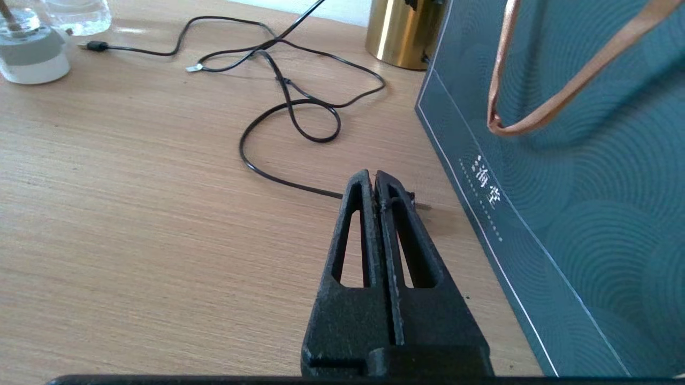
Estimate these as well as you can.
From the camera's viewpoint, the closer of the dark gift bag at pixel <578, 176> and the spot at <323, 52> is the dark gift bag at pixel <578, 176>.
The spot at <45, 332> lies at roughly 20 cm from the camera.
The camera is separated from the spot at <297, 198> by 30 cm.
